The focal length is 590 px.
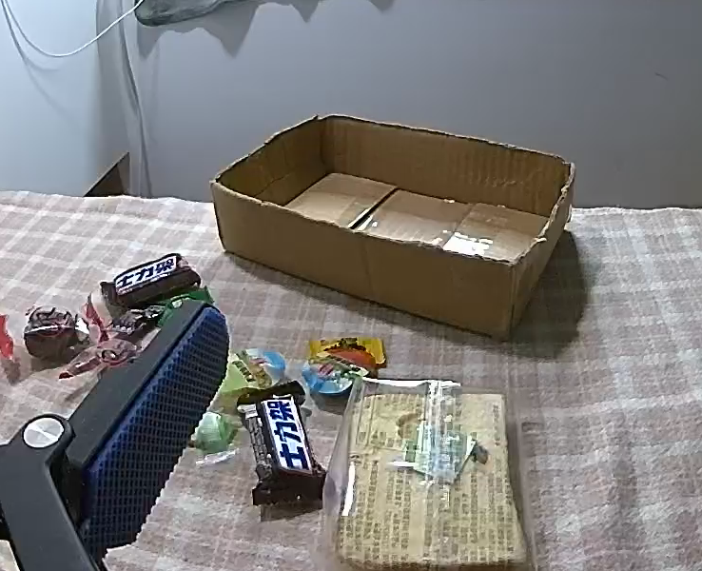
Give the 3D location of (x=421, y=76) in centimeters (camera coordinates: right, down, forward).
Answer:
(10.6, -32.0, 85.7)

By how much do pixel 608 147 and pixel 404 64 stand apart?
367mm

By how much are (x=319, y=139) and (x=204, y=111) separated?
0.46m

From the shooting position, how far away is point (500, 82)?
2.769 ft

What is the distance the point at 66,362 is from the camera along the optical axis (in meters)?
0.38

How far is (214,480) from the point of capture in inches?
12.07

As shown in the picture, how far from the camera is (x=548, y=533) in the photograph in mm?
260

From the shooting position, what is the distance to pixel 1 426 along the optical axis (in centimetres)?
32.9

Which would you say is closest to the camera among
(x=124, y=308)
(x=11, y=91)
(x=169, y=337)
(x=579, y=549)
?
(x=169, y=337)

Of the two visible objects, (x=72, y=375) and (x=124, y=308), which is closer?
(x=72, y=375)

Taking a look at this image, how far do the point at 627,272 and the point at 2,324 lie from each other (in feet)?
1.56

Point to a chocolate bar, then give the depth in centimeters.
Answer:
(284, 449), 29.6 centimeters

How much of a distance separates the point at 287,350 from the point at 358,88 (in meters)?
0.60

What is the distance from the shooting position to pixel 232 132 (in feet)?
3.14

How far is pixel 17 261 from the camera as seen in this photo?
489mm

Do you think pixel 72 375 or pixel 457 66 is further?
pixel 457 66

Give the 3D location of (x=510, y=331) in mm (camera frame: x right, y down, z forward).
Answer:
(102, 32, 374)

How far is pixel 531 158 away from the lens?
1.535 ft
